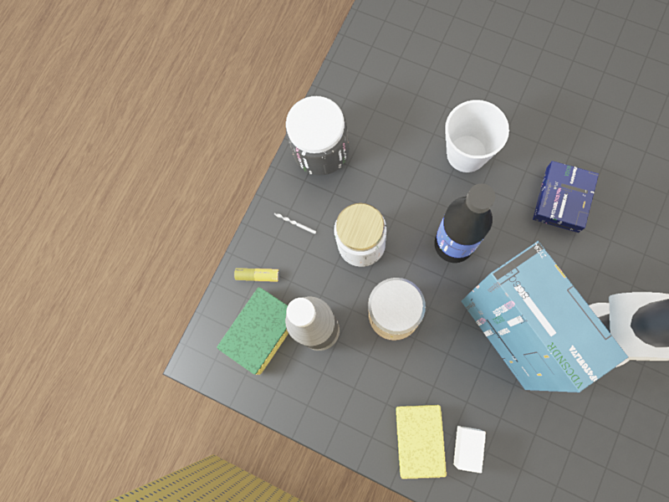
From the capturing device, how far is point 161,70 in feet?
5.809

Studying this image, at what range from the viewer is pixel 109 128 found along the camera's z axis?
1740 millimetres

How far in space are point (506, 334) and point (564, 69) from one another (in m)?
0.463

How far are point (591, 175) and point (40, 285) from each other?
1444 mm

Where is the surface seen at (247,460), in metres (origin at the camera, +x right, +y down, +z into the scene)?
(-0.221, 0.535, 1.511)

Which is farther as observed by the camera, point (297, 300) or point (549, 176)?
point (549, 176)

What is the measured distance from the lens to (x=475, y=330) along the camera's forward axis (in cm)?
85.9

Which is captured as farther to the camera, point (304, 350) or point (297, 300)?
point (304, 350)

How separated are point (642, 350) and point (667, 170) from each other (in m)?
0.357

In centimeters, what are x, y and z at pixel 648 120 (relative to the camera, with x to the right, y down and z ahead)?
(48.4, -20.2, 91.1)

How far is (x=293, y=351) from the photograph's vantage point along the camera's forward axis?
0.869 metres

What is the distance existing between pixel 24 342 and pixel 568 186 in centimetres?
144.7

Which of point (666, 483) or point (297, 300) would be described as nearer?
point (297, 300)

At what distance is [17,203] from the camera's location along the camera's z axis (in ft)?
5.599

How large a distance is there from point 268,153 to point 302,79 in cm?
24.9

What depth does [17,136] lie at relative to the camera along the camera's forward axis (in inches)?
69.04

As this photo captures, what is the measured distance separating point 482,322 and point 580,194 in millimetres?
240

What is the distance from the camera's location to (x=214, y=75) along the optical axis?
5.759 feet

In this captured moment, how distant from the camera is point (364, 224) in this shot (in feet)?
2.605

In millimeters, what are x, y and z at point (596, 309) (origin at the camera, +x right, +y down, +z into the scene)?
(363, 82, 820)

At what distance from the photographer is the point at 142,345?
1593 mm
